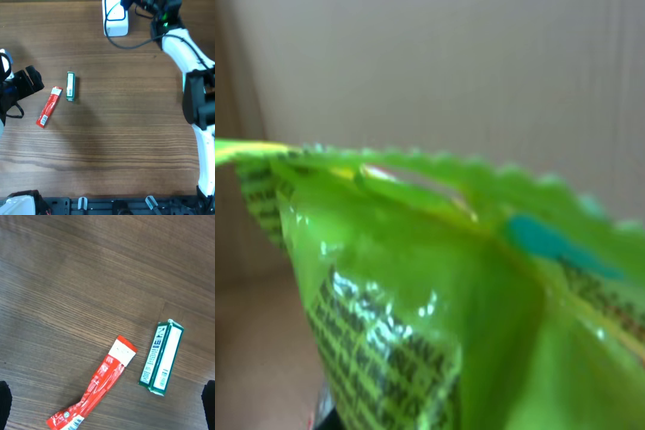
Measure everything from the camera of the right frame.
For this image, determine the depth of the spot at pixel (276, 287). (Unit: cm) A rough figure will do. 75 cm.
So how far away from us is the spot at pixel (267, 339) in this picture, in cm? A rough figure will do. 58 cm.
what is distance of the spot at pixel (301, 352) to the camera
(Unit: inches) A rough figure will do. 21 in.
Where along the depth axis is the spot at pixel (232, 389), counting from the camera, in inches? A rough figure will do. 19 in.
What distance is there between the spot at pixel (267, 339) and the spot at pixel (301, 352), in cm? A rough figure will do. 7 cm.
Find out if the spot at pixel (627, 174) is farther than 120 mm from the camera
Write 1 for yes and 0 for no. 1
